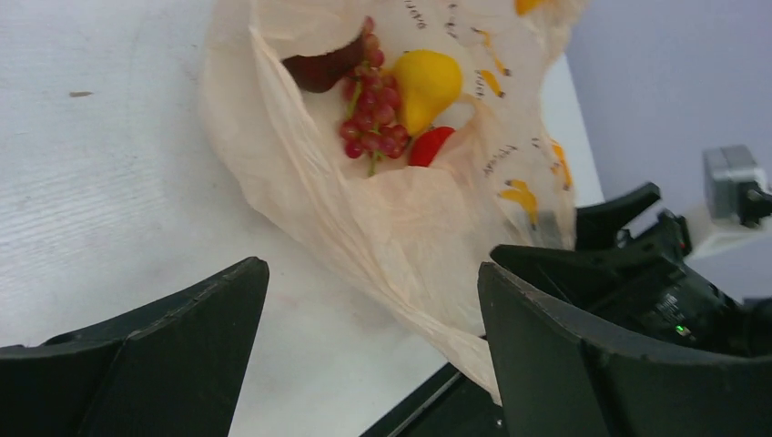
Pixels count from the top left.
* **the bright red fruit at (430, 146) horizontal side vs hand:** right
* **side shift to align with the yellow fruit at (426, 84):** right 4.1 cm
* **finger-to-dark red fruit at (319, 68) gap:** 23.6 cm
